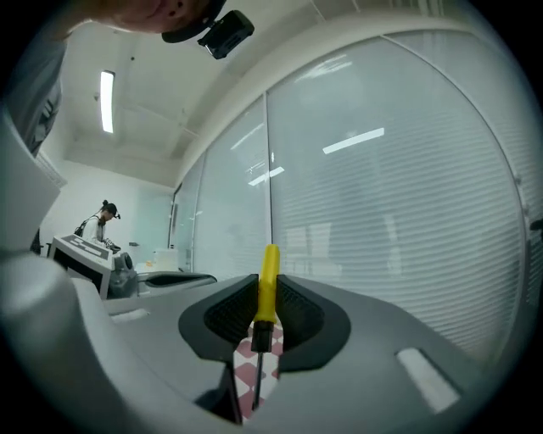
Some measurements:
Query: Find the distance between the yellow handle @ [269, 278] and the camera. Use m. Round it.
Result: Around 0.11 m.
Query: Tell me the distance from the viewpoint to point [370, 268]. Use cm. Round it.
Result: 31 cm or so.
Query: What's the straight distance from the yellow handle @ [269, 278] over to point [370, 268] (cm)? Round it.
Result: approx 38 cm
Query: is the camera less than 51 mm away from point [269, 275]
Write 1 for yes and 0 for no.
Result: 0
